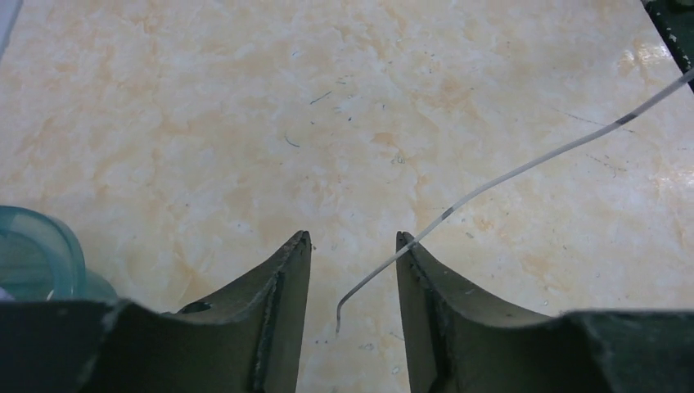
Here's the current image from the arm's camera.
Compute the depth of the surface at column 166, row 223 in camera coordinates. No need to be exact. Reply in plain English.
That's 0.31 metres.
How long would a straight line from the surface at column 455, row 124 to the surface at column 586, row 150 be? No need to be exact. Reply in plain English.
Straight line: 0.11 metres.
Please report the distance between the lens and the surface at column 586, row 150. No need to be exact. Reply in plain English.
It's roughly 0.30 metres from the lens.
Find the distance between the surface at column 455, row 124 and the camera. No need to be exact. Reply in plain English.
Depth: 0.32 metres.
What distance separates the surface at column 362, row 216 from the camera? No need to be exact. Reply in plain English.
The camera is 0.30 metres from the surface at column 362, row 216.
